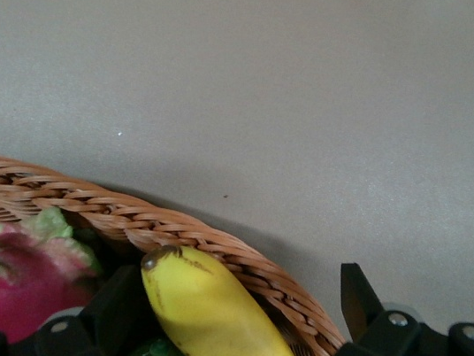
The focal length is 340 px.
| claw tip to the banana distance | 1.3 in |
